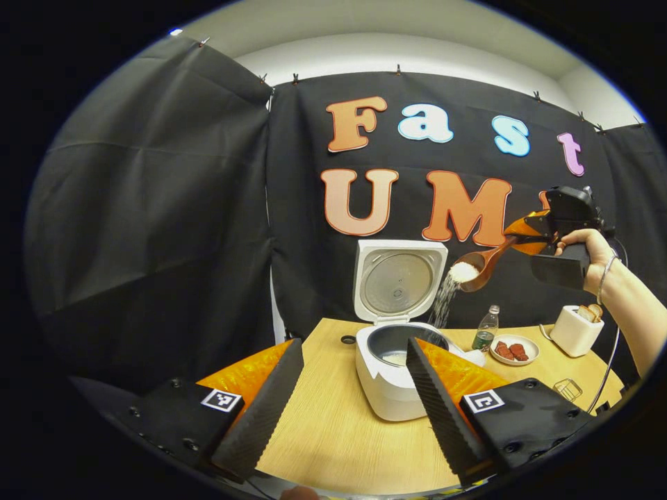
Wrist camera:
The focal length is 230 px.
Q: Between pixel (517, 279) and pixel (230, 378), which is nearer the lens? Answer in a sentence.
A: The nearer one is pixel (230, 378).
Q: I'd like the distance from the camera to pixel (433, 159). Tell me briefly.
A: Estimated at 741 millimetres.
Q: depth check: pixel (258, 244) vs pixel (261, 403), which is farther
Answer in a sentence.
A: Pixel (258, 244) is deeper.
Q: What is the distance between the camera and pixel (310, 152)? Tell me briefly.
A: Roughly 903 millimetres.
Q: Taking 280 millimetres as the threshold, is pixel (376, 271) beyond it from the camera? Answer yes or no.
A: yes
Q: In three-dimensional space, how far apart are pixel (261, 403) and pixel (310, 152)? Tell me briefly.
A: About 1010 millimetres apart.
